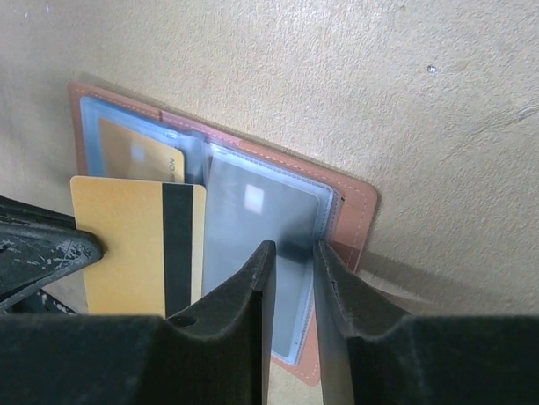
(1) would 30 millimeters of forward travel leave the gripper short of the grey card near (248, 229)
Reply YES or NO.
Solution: NO
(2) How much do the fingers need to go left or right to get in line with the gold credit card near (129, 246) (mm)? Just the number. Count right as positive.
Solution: -74
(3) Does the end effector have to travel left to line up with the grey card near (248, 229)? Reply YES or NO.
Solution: YES
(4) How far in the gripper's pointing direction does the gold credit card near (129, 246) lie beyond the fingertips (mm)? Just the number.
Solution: 11
